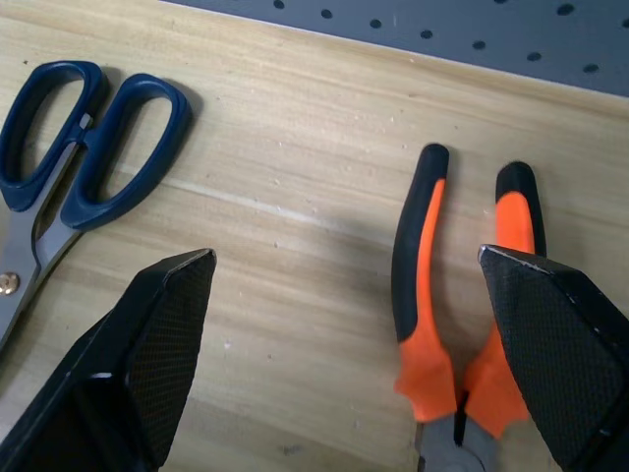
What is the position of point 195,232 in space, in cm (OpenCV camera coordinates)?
(-4.8, -0.1, 16.6)

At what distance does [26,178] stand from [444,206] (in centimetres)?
19.0

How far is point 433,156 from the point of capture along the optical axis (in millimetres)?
161

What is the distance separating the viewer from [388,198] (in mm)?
164

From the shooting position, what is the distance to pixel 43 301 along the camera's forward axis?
16.1cm

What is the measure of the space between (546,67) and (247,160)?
0.14 meters

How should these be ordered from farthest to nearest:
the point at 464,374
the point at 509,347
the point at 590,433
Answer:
the point at 464,374 > the point at 509,347 > the point at 590,433

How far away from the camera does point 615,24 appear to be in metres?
0.16

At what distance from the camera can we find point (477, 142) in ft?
0.56

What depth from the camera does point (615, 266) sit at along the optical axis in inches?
5.88

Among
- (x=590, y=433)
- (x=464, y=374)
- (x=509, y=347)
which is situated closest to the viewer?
(x=590, y=433)

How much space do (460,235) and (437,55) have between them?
0.300 feet

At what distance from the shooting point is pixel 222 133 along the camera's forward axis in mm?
180

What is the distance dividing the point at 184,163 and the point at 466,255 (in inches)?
5.03

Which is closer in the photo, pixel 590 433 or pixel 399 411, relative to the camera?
pixel 590 433

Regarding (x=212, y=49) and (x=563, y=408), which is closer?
(x=563, y=408)

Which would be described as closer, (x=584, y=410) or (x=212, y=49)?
(x=584, y=410)

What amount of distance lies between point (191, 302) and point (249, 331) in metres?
0.07

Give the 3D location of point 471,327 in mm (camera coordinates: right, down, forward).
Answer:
(61, 35, 144)

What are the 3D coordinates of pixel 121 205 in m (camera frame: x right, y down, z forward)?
(-0.081, -0.013, 0.167)

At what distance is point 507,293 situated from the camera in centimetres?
8.8

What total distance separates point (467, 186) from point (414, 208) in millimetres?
28

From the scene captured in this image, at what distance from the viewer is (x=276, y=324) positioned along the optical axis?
153mm
